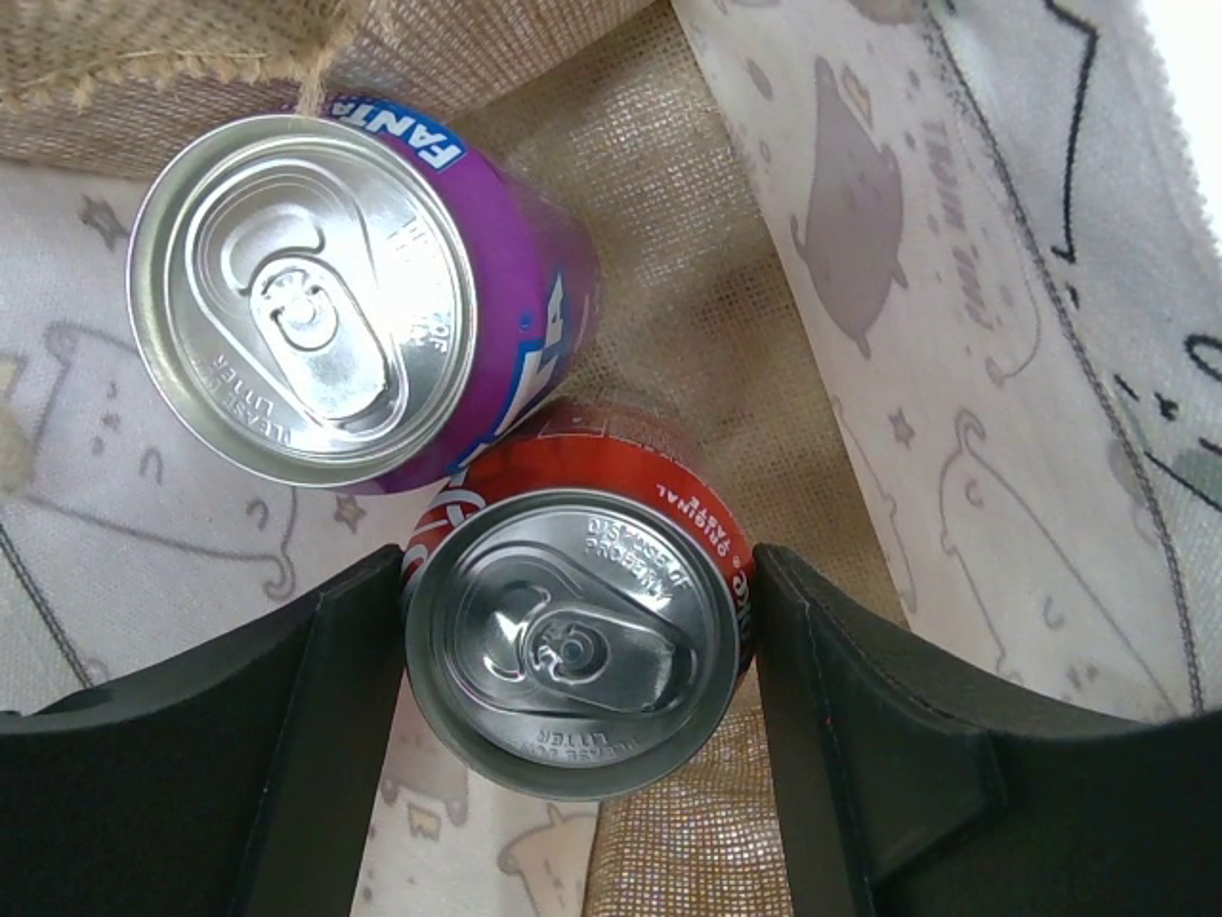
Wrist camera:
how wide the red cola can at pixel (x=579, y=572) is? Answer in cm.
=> 5.9
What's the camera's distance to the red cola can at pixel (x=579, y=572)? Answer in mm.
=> 112
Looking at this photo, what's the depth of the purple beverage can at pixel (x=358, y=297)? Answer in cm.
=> 10.8
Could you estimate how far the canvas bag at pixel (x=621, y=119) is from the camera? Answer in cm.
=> 20.3
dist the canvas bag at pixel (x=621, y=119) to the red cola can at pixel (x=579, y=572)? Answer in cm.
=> 14.3
